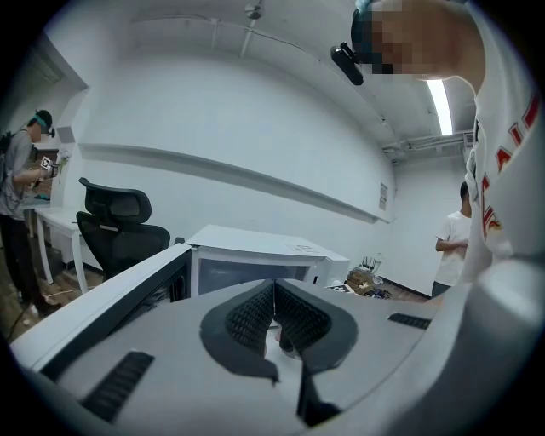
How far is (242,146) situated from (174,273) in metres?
1.278

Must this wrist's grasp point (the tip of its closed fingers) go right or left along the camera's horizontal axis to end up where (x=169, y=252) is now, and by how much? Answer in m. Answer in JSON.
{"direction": "left", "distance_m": 0.174}

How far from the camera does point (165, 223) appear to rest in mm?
1072

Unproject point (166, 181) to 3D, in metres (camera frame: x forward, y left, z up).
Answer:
(1.037, 1.052, 0.351)

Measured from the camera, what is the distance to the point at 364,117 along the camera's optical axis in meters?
1.641

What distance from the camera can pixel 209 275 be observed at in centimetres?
46.6

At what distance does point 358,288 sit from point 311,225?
1566 millimetres

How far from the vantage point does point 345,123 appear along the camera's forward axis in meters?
1.686

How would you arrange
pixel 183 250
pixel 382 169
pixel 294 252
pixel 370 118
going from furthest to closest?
pixel 382 169 → pixel 370 118 → pixel 294 252 → pixel 183 250

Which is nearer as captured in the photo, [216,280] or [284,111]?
[216,280]

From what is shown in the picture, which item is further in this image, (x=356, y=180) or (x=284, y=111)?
(x=356, y=180)

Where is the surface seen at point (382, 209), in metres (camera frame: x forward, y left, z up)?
(2.279, -2.371, 0.158)

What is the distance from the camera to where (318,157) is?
151.4 centimetres

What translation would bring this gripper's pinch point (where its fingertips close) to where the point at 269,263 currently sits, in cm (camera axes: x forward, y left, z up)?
(18.2, 1.6, -5.6)

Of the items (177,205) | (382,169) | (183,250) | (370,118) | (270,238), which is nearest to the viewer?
(183,250)

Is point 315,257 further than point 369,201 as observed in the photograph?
No

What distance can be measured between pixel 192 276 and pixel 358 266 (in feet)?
9.742

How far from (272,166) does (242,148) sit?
1.182 ft

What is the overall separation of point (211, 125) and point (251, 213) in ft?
3.263

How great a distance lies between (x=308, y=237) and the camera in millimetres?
1734

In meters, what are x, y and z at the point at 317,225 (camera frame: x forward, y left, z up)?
(1.772, -0.632, -0.115)

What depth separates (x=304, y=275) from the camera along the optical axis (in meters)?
0.345

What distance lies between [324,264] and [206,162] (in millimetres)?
1322

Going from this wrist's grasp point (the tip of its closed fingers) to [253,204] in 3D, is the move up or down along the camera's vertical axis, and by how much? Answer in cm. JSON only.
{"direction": "up", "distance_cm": 19.1}

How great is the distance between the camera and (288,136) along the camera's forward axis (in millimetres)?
1333

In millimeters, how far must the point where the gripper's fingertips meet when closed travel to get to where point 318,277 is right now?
287

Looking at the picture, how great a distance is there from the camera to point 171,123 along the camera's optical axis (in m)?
0.868
